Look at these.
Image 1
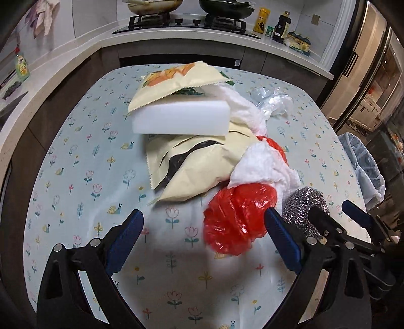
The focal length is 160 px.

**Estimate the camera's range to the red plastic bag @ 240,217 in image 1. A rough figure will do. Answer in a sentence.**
Along the camera's viewing axis, the red plastic bag @ 240,217 in image 1 is 12 cm out.

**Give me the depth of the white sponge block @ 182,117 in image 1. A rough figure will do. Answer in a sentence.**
The distance from the camera to the white sponge block @ 182,117 in image 1 is 14 cm.

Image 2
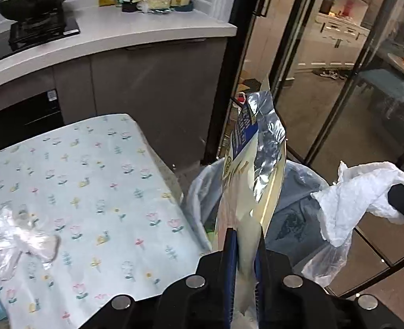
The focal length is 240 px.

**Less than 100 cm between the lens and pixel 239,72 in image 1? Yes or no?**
Yes.

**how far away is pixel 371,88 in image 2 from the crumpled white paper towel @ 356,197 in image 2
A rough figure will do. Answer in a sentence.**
From the crumpled white paper towel @ 356,197 in image 2 to pixel 371,88 in image 2 it is 55 cm.

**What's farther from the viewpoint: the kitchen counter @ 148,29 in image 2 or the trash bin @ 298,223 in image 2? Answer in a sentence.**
When the kitchen counter @ 148,29 in image 2 and the trash bin @ 298,223 in image 2 are compared by camera distance, the farther is the kitchen counter.

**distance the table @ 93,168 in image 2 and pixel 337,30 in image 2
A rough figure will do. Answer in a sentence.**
The vector from the table @ 93,168 in image 2 to pixel 337,30 in image 2 has a length of 69 cm.

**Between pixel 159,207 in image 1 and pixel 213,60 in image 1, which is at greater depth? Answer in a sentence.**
Between pixel 159,207 in image 1 and pixel 213,60 in image 1, the object deeper in the scene is pixel 213,60 in image 1.

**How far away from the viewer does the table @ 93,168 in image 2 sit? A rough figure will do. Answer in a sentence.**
The table @ 93,168 in image 2 has a depth from the camera of 35 cm.

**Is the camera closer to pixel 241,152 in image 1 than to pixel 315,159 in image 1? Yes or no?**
Yes.

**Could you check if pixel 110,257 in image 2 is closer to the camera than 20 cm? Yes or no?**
No.

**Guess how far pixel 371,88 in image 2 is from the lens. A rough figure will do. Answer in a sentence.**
The camera's distance to pixel 371,88 in image 2 comes out to 51 cm.

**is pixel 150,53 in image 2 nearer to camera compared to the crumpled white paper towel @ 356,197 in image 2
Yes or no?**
No.

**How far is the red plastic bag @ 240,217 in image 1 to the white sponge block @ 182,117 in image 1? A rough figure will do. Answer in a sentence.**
The distance of the red plastic bag @ 240,217 in image 1 from the white sponge block @ 182,117 in image 1 is about 11 cm.

